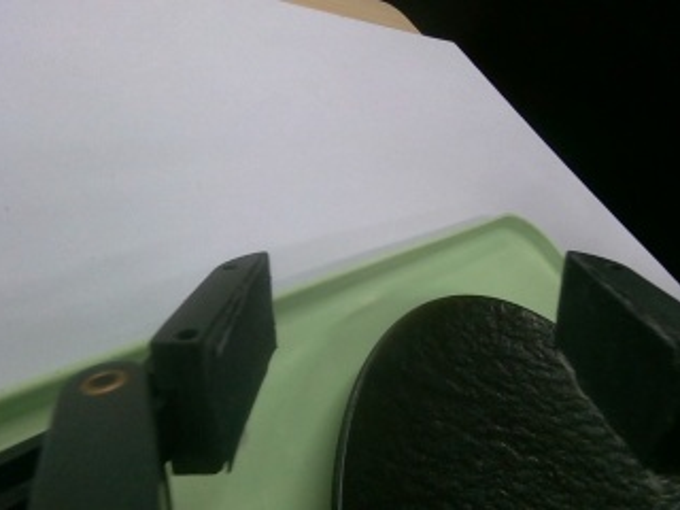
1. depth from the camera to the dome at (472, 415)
Approximately 17.3 centimeters
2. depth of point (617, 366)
Approximately 7.6 centimeters
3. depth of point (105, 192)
Approximately 17.6 centimeters
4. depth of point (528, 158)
Approximately 46.6 centimeters
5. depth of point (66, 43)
Approximately 21.3 centimeters
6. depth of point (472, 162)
Approximately 37.5 centimeters
